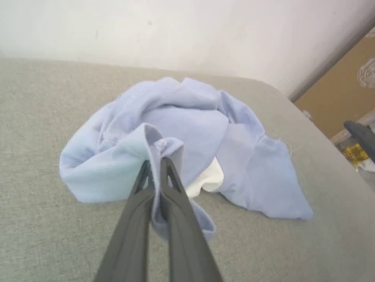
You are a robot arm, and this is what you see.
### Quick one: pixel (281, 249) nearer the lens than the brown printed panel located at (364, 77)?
yes

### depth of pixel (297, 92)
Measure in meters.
~1.11 meters

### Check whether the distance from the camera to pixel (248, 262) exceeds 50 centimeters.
no

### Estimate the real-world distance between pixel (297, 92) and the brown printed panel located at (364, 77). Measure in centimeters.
~30 centimeters

